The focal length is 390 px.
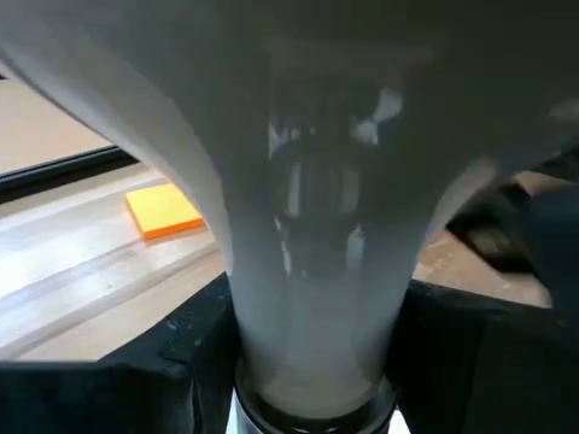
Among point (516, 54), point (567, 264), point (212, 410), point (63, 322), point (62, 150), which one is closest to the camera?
point (516, 54)

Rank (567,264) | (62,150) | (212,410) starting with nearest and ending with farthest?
(212,410) → (567,264) → (62,150)

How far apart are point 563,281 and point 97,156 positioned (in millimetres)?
399

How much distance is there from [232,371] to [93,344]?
14.2 cm

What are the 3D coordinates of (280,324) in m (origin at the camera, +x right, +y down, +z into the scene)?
(-0.002, 0.020, 0.072)

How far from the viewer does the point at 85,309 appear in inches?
8.52

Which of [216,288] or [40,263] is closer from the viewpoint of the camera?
[216,288]

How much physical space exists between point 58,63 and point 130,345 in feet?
0.145

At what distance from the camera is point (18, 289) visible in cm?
22.7

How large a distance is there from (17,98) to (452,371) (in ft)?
2.542

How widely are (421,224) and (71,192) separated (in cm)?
35.3

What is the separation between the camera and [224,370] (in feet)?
0.269

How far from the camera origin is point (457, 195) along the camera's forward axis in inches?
2.52

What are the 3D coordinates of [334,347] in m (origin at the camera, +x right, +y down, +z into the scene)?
(0.008, 0.024, 0.073)

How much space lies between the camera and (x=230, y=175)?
0.193ft

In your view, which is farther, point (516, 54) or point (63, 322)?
point (63, 322)

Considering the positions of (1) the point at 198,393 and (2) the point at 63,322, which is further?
(2) the point at 63,322

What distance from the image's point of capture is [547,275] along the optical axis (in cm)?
13.6

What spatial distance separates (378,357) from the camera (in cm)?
8.1

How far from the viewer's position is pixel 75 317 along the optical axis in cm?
21.0

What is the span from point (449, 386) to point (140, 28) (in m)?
0.073

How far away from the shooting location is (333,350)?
7.4 cm

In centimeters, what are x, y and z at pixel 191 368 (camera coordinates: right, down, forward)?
(-1.5, 2.4, 5.9)
